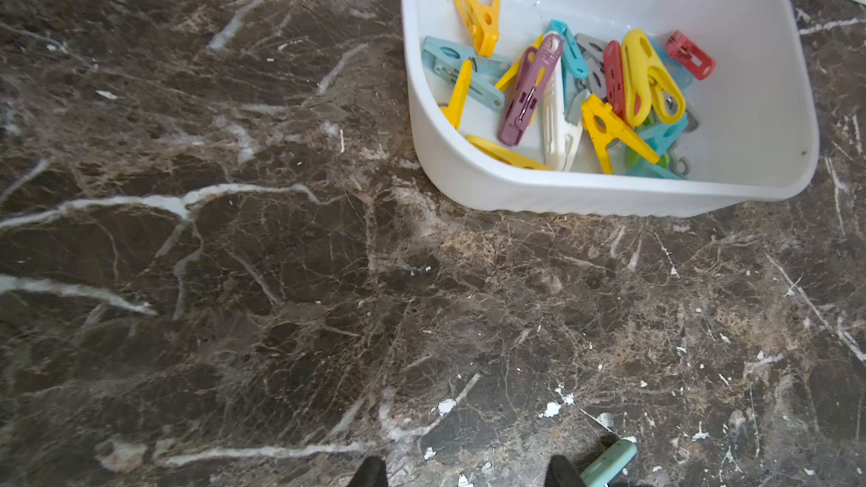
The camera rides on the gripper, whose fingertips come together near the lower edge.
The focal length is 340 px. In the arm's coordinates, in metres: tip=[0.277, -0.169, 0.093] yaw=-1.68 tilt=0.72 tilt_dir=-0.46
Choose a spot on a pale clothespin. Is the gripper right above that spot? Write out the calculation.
Pale clothespin: pixel (603, 471)
Where the gripper would land: (415, 423)
Error right in the picture ≈ 0.102 m
Error up in the picture ≈ -0.027 m
Picture right, in the arm's axes = (cos(yaw), sin(yaw)) = (cos(-1.68), sin(-1.68)) = (-0.109, -0.994)
Picture up, in the arm's axes = (-sin(yaw), cos(yaw)) = (0.994, -0.109)
Move = error right * picture right + error up * picture up = 0.102 * (-0.109, -0.994) + (-0.027) * (0.994, -0.109) = (-0.038, -0.098) m
Target = tip + move = (0.277, -0.169) + (-0.038, -0.098) = (0.239, -0.267) m
Distance to move = sqrt((-0.038)^2 + (-0.098)^2) = 0.105 m
Lined up (within 0.02 m)? 0.105 >= 0.02, so no
